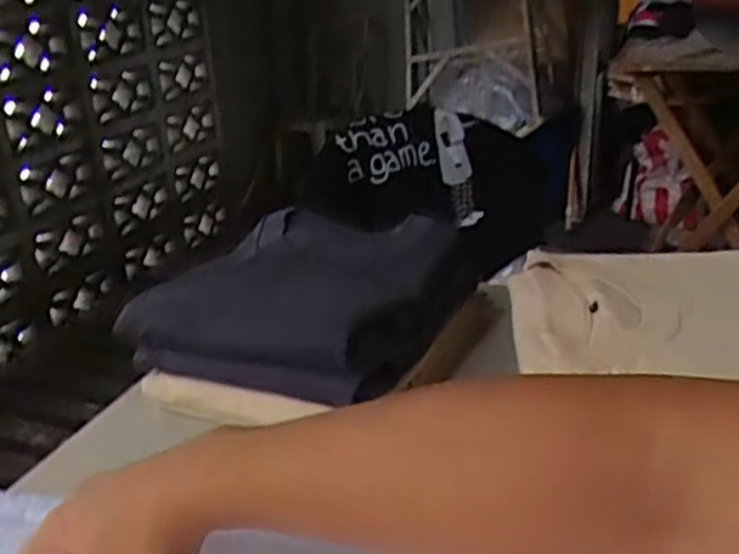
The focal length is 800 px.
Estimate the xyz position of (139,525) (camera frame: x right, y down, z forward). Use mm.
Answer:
(-114, 123, 391)

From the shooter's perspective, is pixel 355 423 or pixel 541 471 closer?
pixel 541 471

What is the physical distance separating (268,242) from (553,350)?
348 mm

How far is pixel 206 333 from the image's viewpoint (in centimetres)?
66.8

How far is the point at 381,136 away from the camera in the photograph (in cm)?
157.6

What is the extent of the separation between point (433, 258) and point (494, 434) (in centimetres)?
50.1

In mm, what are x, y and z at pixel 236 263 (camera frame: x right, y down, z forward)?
(-136, -14, 809)

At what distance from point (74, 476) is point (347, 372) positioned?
298 mm

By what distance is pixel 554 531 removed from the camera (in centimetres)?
31.7

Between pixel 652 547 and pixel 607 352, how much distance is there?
334 mm

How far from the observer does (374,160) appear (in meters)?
1.565

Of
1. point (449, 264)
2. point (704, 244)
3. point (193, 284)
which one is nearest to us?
point (193, 284)

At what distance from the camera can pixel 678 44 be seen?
2072 millimetres

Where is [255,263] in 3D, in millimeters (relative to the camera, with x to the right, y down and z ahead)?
(-115, -14, 802)

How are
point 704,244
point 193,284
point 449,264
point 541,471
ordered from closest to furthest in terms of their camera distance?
point 541,471 → point 193,284 → point 449,264 → point 704,244

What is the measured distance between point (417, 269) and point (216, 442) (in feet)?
1.439

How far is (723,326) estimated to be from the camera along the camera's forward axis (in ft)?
2.032

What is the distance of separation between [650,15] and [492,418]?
97.44 inches

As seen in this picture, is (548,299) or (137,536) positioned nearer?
(137,536)

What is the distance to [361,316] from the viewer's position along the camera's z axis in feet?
2.057

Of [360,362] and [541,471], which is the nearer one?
[541,471]

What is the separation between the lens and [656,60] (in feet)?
6.958

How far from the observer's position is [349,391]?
62.2cm
